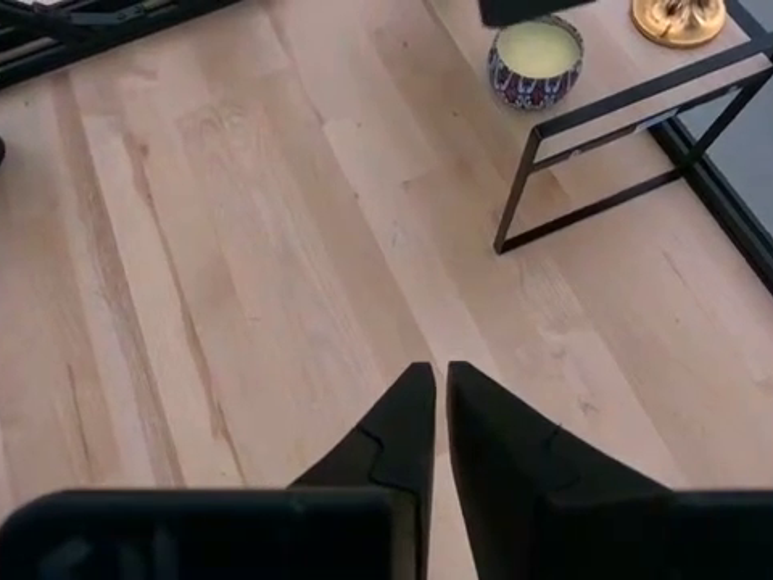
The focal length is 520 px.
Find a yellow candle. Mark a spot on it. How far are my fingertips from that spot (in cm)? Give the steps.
Where the fingertips would meet: pixel (437, 383), depth ≈ 10.9 cm
Yellow candle: pixel (537, 47), depth ≈ 34.9 cm
Ahead = object depth - fingertip depth = 34.9 - 10.9 = 24.0 cm
Right of the fingertips ≈ 9.1 cm
Down from the fingertips ≈ -18.5 cm
Total distance = sqrt(ahead^2 + right^2 + down^2) = sqrt(24.0^2 + 9.1^2 + (-18.5)^2) = 31.6 cm
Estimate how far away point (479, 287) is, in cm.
48.2
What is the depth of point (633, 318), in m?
0.464
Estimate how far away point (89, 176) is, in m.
0.546
